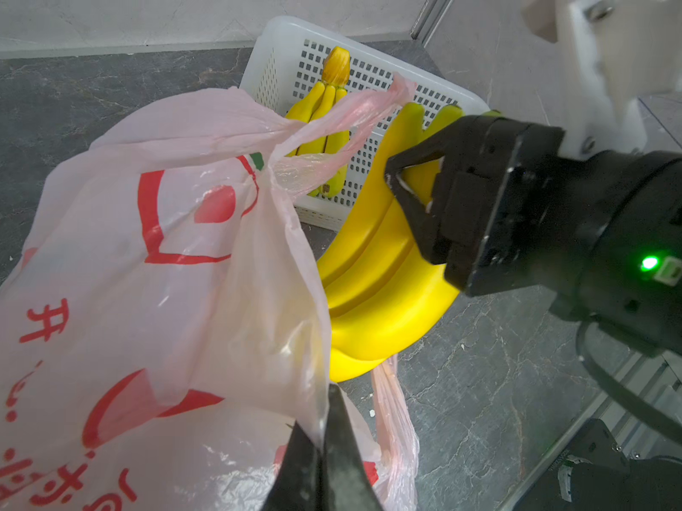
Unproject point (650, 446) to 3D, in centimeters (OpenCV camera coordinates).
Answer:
(45.1, 26.2, 46.2)

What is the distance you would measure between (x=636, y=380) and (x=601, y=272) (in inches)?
23.16

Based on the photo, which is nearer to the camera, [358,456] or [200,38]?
[358,456]

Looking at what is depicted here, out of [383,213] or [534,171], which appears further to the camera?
[383,213]

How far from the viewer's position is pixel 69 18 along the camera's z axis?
0.34m

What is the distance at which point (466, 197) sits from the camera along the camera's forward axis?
12.1 cm

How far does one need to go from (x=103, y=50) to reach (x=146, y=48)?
5.6cm

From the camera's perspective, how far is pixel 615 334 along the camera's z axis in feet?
0.35

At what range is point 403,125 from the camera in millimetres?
184

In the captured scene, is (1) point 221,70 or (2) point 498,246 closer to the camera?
(2) point 498,246

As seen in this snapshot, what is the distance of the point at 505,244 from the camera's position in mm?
122

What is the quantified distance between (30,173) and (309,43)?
0.37m

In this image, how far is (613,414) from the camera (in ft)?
1.50

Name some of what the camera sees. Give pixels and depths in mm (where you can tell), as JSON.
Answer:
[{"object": "banana", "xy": [379, 274], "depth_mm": 180}, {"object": "bag", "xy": [161, 274]}]

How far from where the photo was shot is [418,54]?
65.3 cm

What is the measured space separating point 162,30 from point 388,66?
349 millimetres

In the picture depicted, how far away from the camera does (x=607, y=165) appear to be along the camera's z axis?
0.10 m

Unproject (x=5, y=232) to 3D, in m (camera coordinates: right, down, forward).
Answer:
(-0.346, -0.022, 0.270)
